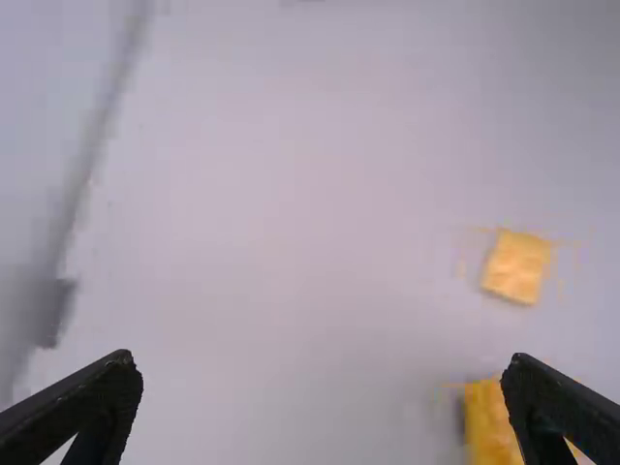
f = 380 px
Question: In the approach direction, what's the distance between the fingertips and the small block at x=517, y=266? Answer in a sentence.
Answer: The forward offset of the small block at x=517, y=266 from the gripper's fingertips along the gripper's axis is 14.4 cm.

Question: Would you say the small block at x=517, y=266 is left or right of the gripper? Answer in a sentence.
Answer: To bring the tool in line with the small block at x=517, y=266, nudge it right.

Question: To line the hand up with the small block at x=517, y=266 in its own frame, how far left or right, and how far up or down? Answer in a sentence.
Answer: The in-plane displacement from the gripper axis to the small block at x=517, y=266 amounts to 13.1 cm right and 5.5 cm down.

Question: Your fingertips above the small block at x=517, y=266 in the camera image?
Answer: No.

